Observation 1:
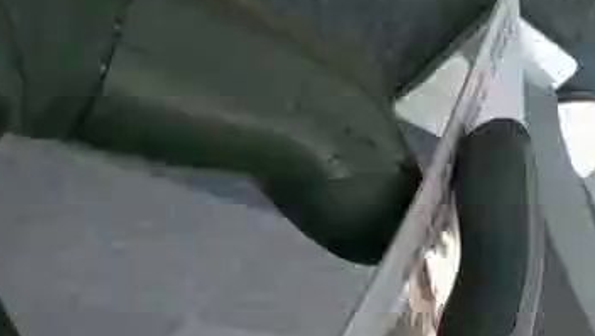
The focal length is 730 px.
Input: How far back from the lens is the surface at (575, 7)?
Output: Roughly 143 cm.
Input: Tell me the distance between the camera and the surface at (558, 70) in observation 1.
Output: Roughly 153 cm.
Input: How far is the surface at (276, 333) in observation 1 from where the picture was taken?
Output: Roughly 225 cm.
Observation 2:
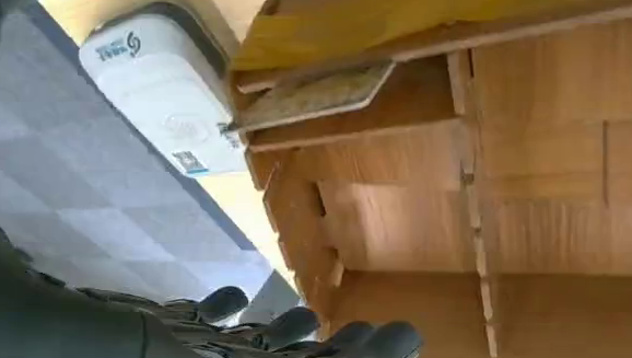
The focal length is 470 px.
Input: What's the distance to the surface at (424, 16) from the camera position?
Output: Roughly 19 cm.
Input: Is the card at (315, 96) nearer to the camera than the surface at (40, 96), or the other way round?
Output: The card at (315, 96).
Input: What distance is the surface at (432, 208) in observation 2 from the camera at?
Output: Roughly 26 cm.
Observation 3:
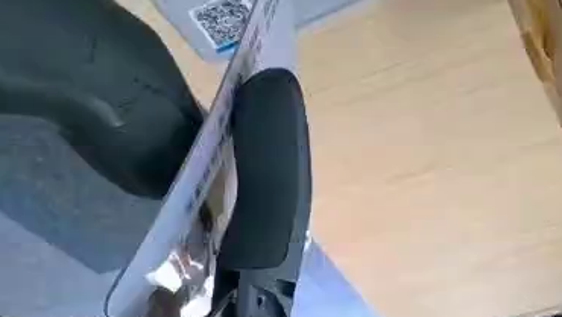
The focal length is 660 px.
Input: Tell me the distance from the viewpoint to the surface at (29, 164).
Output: Roughly 156 cm.
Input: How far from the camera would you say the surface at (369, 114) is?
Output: Roughly 35 cm.
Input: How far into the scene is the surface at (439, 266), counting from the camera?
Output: Roughly 51 cm.
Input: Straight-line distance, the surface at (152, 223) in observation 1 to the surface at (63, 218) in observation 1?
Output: Roughly 18 cm.
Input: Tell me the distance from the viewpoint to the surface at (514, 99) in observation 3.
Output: Roughly 36 cm.
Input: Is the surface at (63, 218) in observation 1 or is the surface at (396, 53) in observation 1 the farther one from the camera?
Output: The surface at (63, 218) in observation 1.
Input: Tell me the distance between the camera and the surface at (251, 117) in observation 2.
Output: Roughly 17 cm.
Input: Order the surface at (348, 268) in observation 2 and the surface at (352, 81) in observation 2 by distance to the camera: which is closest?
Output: The surface at (352, 81) in observation 2.
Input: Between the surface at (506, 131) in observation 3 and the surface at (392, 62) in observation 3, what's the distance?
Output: Roughly 10 cm.
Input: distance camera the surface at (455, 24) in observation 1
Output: Roughly 144 cm.
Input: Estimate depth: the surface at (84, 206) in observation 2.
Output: Roughly 228 cm.
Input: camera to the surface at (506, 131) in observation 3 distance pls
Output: Roughly 38 cm.
